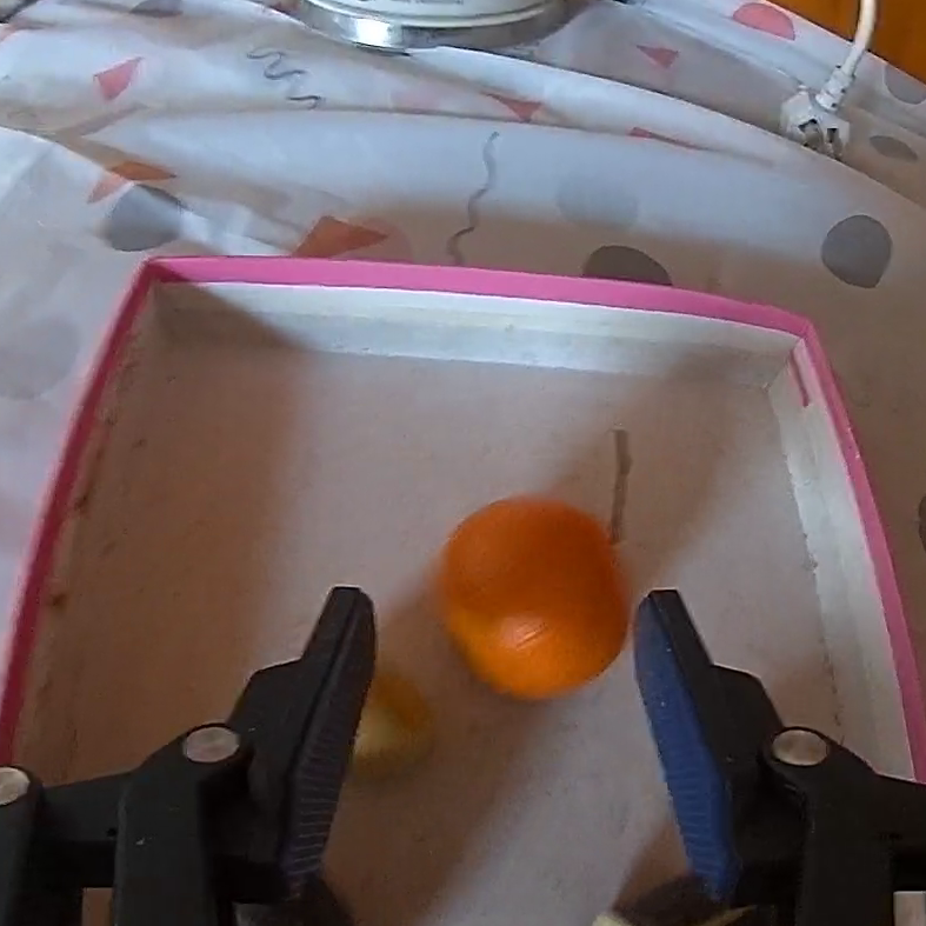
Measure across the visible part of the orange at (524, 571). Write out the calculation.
Real size ~ 3.7 cm
Opposite edges: (505, 499), (558, 693)
Size in pixels = sqrt((558 - 505)**2 + (693 - 499)**2) = 201 px
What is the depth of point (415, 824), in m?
0.130
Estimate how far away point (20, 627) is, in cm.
11.3
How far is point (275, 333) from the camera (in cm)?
18.8
